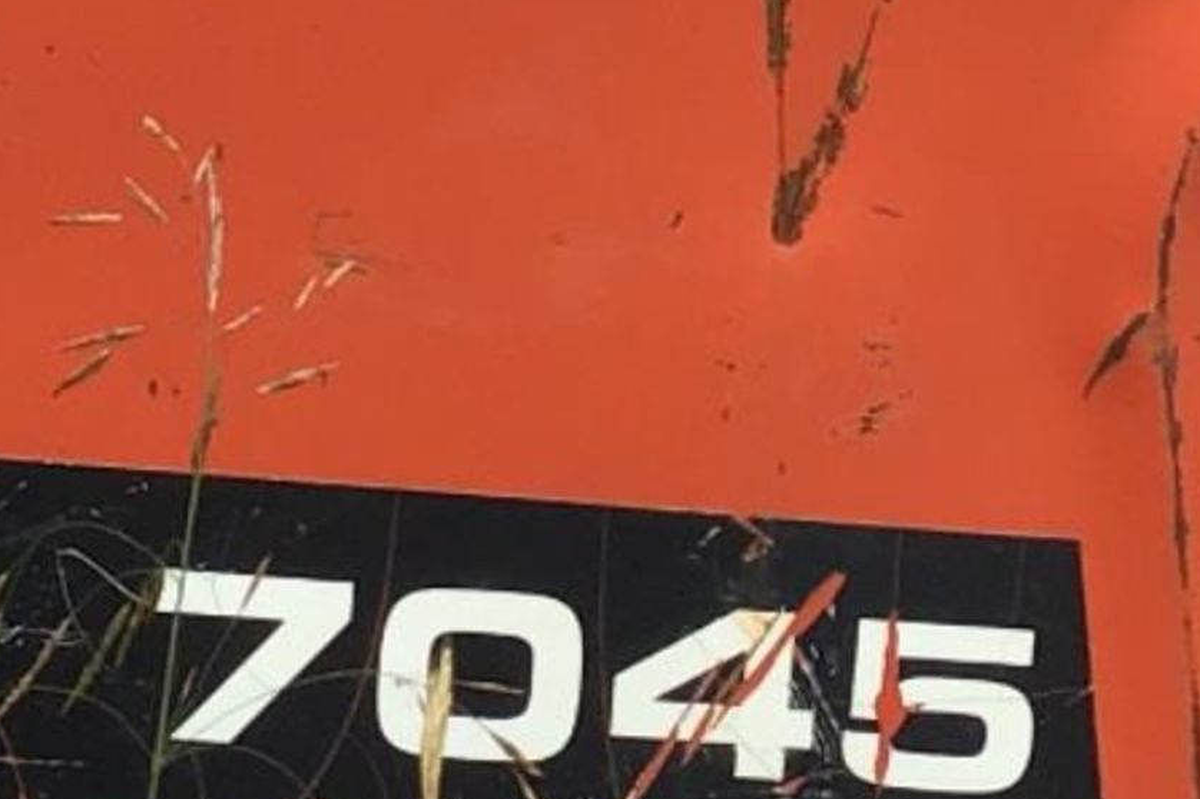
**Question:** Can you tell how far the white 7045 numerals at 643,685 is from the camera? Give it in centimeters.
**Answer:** Estimated at 135.1 cm.

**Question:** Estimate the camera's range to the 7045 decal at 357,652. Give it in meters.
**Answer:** It's roughly 1.359 m from the lens.

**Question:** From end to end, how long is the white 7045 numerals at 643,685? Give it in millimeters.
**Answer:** I'd say 290 mm.

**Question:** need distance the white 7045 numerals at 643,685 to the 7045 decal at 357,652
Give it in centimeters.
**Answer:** About 9.5 cm apart.

